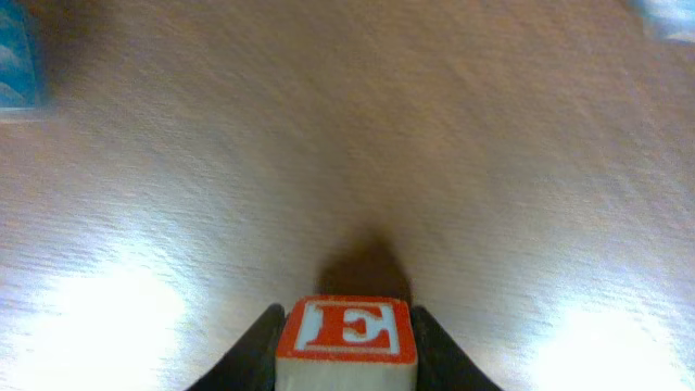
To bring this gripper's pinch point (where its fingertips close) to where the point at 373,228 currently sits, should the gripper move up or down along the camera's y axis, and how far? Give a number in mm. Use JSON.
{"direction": "up", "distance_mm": 25}

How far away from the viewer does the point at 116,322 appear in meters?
0.118

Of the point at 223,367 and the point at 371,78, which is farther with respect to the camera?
the point at 371,78

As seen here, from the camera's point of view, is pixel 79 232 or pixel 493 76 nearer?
pixel 493 76

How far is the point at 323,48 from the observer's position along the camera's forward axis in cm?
8.9

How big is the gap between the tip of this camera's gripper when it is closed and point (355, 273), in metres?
0.014

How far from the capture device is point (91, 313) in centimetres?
11.9

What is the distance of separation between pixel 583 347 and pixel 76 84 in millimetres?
161

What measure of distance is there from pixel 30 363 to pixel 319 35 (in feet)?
0.507

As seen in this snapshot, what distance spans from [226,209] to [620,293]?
0.359 feet

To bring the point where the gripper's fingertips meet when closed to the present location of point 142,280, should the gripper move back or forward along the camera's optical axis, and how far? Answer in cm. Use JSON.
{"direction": "forward", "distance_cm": 1.8}

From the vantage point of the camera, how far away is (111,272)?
0.374 ft

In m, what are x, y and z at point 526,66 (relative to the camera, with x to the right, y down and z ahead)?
(0.043, -0.030, 0.083)

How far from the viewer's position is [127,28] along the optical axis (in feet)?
0.313

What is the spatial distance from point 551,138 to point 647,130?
0.021m

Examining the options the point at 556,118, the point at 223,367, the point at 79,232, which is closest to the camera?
the point at 223,367

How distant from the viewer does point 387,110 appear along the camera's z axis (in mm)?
90

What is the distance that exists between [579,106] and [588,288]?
0.047 m

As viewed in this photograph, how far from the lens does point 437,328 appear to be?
7.8 cm

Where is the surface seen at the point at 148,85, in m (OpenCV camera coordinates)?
(-0.055, -0.031, 0.098)

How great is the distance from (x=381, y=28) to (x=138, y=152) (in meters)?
0.077

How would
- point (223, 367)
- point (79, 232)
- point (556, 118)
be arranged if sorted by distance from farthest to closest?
point (79, 232) → point (556, 118) → point (223, 367)

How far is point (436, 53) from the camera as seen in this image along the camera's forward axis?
85 mm

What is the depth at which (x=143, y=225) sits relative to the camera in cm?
10.8

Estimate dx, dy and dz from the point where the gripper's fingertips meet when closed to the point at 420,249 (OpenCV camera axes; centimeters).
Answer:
(2.1, -2.0, 0.2)

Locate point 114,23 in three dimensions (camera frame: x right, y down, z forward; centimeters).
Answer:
(-6.3, -4.7, 9.6)
